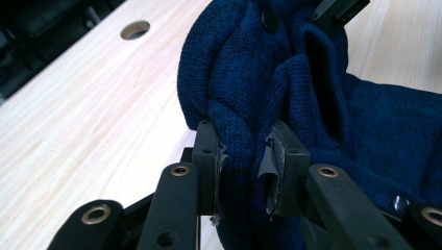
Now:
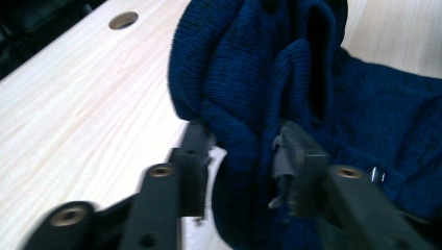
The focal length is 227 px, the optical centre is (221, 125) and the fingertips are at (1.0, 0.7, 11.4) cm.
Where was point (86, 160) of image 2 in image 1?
[107, 181]
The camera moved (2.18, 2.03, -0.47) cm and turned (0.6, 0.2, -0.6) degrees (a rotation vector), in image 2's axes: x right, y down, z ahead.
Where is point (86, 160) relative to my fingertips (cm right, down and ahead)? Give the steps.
In image 1: (107, 181)
Lens distortion: small
Without the rotation = (107, 181) rotated by (-0.6, -0.2, 0.6) degrees = (105, 182)
Shift in y = 182 - 160 = 22 px
Pixels from centre = 182 - 125 = 57 px
Depth = (focal length * move down - pixels from centre * move ahead) / shift = (227 * 2.03 - 57 * (-0.47)) / 22 = (460.81 - (-26.79)) / 22 = 487.6 / 22 = 22.2 cm
Right of the camera = (x - centre x) * depth / focal length = (86 - 221) * 22.2 / 227 = -13.2 cm
Down from the camera = (y - centre y) * depth / focal length = (160 - 125) * 22.2 / 227 = 3.4 cm
From the fingertips = (right, down, depth) - fingertips = (-13.2, 3.4, 22.2) - (1.0, 0.7, 11.4) = (-14.2, 2.7, 10.8) cm
Between the fingers? no
